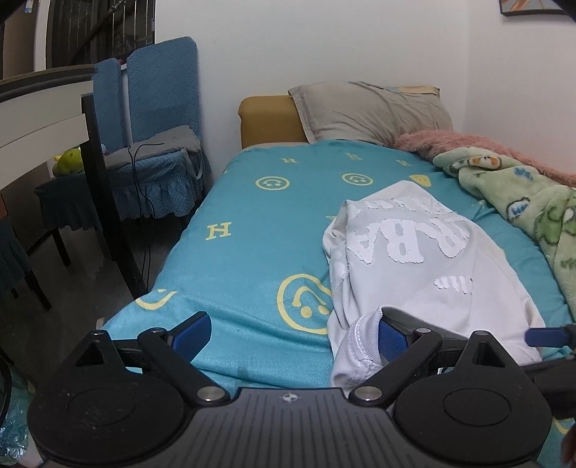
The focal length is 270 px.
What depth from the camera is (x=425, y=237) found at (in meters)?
0.28

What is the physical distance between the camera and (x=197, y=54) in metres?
0.90

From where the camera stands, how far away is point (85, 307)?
758 mm

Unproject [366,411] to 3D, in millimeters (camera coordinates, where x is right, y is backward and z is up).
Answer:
(18, -53, -37)

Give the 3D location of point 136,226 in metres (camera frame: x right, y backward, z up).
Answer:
(-0.714, -1.097, 0.115)

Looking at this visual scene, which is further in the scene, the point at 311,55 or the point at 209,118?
the point at 209,118

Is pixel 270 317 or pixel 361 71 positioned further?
pixel 361 71

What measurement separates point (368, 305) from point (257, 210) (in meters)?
0.30

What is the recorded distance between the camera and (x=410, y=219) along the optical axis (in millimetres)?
295

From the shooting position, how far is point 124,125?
101.6 cm

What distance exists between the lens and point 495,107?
0.79 meters

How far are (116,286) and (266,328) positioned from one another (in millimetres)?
887

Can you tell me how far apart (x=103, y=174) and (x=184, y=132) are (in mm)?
524

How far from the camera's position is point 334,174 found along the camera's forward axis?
24.76 inches

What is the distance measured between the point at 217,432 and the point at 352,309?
0.20 m

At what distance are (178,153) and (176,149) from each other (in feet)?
0.11

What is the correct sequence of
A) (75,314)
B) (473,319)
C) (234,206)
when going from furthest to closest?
(75,314) > (234,206) > (473,319)

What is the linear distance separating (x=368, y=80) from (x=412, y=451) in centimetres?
126.3

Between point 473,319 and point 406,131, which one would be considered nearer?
point 473,319

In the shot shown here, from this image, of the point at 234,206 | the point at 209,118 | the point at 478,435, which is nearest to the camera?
the point at 478,435

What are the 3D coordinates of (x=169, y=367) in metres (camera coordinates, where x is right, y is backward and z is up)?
(-0.037, -0.071, -0.035)

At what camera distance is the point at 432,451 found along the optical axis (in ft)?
0.12

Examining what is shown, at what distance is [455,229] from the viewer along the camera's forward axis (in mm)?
287
